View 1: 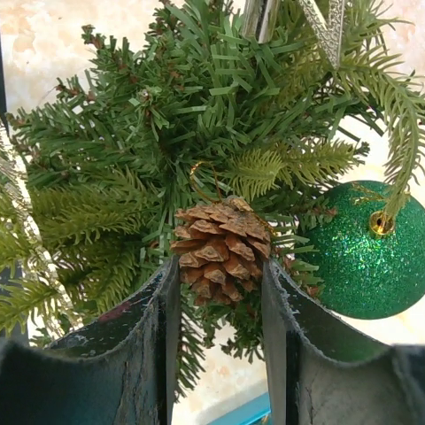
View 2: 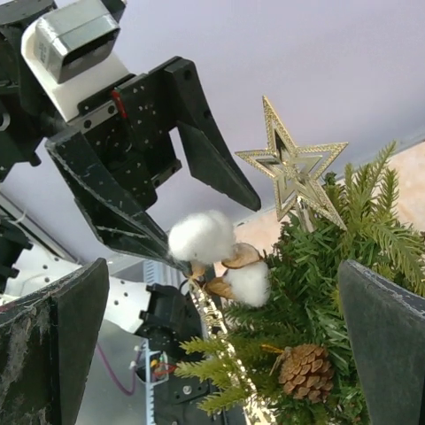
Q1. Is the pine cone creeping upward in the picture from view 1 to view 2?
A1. No

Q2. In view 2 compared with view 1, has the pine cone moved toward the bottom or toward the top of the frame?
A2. Toward the bottom

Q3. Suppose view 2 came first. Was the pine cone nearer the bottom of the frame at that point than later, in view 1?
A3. Yes

